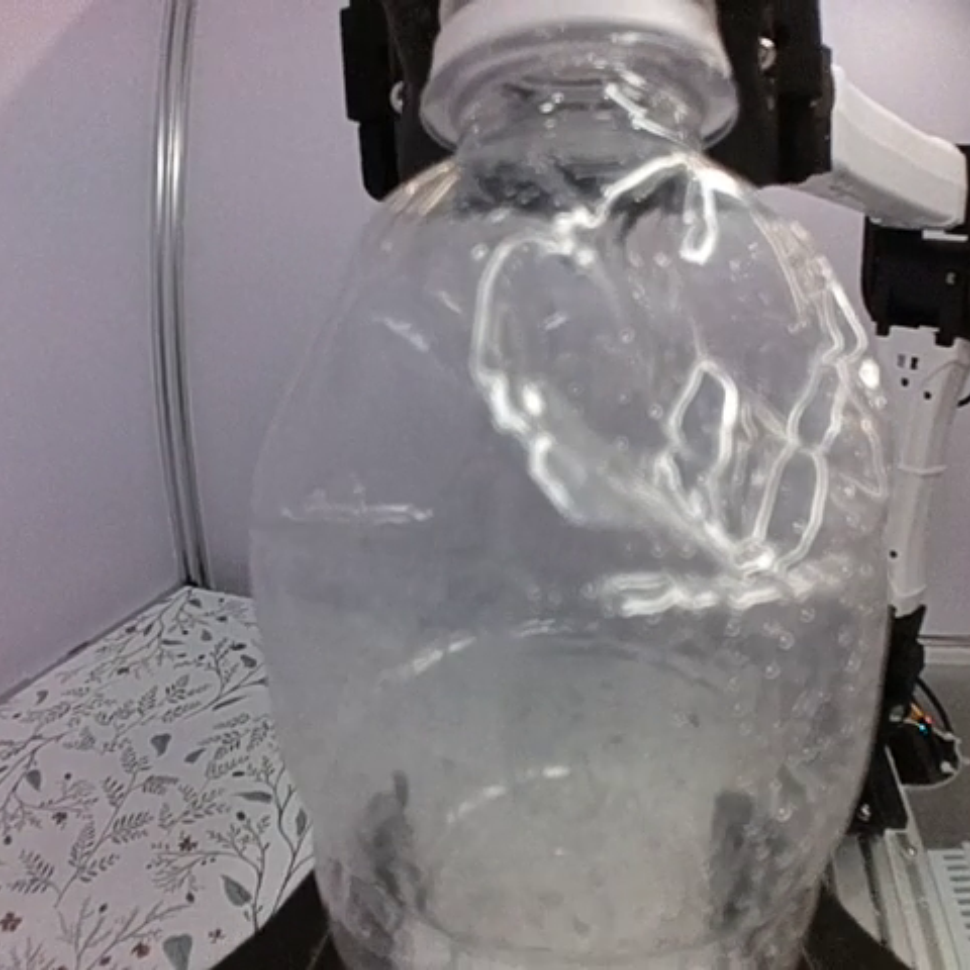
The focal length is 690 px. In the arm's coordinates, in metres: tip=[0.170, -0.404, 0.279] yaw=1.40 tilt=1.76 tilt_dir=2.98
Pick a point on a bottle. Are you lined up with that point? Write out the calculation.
Bottle: at (564, 506)
Where the gripper would land if lowered straight down: below the image
Error right in the image ≈ -0.002 m
Error up in the image ≈ -0.026 m, after correcting for the viewing angle (in raw pixels, the point is above the landing spot)
Image right, in the arm's axes = (cos(yaw), sin(yaw)) = (cos(1.40), sin(1.40)) = (0.170, 0.985)
Image up, in the arm's axes = (-sin(yaw), cos(yaw)) = (-0.985, 0.170)
Move = error right × image right + error up × image up = -0.002 × (0.170, 0.985) + (-0.026) × (-0.985, 0.170) = (0.025, -0.006) m
New position = tip + move = (0.170, -0.404) + (0.025, -0.006) = (0.195, -0.410) m
Distance to move = √(0.025² + (-0.006)²) = 0.026 m
Lined up (within 0.02 m)? 0.026 ≥ 0.02, so no
